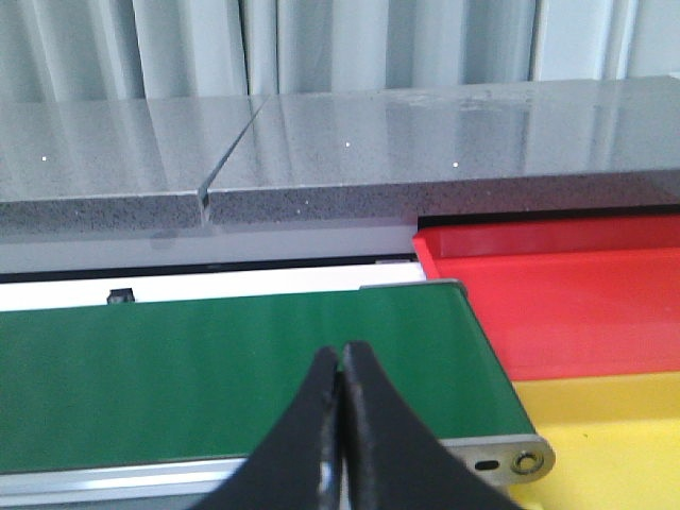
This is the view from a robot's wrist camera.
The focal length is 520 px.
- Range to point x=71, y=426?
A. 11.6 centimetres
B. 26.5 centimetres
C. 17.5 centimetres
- B.
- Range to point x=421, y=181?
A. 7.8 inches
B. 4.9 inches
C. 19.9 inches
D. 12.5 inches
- C.
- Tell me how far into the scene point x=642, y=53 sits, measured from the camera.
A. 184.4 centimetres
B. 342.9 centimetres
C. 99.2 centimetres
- C.
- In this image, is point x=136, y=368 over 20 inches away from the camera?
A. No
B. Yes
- A.
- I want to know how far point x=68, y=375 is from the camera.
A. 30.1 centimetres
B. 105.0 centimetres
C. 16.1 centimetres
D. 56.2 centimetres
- A.
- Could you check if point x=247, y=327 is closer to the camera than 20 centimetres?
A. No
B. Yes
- A.
